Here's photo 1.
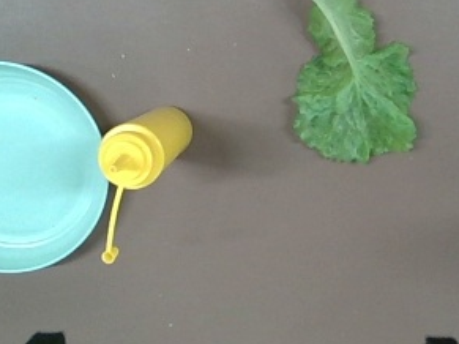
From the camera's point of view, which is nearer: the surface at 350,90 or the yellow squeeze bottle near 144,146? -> yellow squeeze bottle near 144,146
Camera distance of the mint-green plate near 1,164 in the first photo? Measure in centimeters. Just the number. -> 60.0
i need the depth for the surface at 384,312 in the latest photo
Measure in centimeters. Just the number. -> 59.7
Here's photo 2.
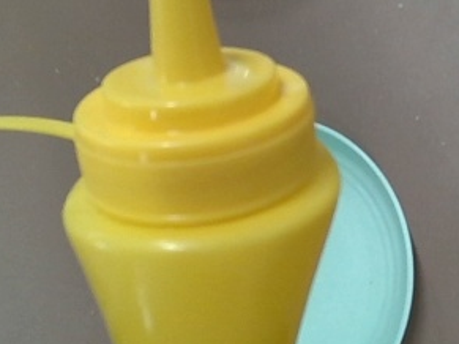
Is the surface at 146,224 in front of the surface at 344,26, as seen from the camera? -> Yes.
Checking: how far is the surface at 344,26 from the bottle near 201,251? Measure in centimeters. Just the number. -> 36.1
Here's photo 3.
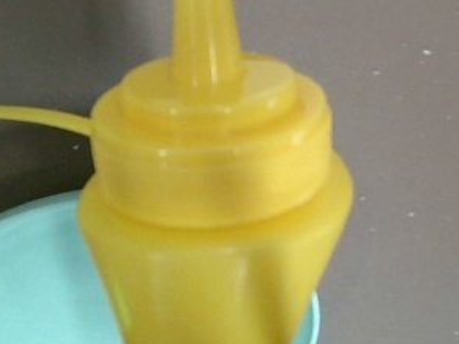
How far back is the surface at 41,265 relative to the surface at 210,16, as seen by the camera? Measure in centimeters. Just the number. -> 6.9
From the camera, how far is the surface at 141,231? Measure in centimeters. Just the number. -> 10.0
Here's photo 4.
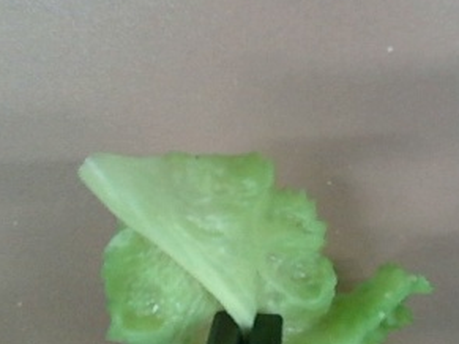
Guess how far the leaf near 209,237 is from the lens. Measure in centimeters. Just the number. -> 16.7
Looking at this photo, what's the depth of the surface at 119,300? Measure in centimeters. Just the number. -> 16.9
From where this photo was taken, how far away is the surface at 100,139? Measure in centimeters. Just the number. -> 21.3
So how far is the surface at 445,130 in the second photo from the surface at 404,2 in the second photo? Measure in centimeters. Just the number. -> 9.6
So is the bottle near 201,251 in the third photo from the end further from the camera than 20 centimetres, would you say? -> No.
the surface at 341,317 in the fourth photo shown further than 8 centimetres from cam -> Yes.
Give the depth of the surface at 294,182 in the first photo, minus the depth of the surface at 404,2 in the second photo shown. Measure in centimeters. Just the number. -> 18.1
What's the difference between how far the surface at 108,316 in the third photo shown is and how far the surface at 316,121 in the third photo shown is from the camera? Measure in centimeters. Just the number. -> 6.9
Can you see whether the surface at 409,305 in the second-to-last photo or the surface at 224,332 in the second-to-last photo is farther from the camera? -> surface at 409,305 in the second-to-last photo
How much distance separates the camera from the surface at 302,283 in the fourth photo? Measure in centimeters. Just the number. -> 18.2
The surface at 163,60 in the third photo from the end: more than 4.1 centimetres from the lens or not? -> Yes.
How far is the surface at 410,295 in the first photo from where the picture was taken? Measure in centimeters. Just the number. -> 59.0
